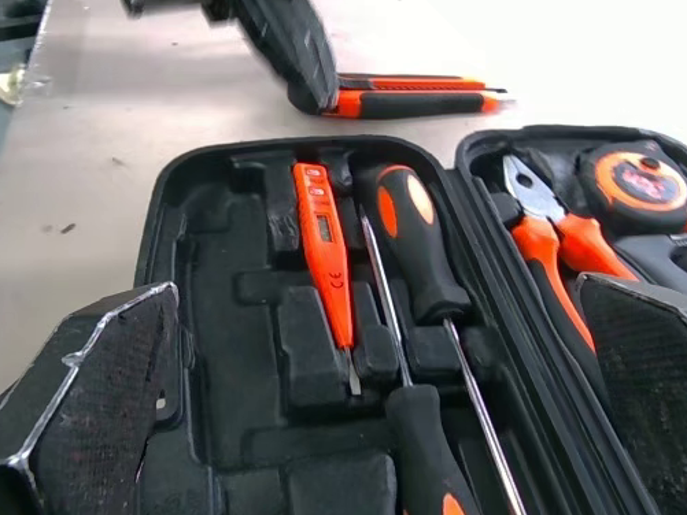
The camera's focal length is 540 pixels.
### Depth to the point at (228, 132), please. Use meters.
Approximately 0.310 m.

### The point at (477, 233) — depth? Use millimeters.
Approximately 242 mm.

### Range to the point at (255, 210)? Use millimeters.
Approximately 261 mm.

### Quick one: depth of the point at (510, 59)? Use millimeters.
Approximately 377 mm.

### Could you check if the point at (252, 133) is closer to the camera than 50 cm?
Yes.

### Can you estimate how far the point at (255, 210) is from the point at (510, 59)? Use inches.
Approximately 9.0 in.

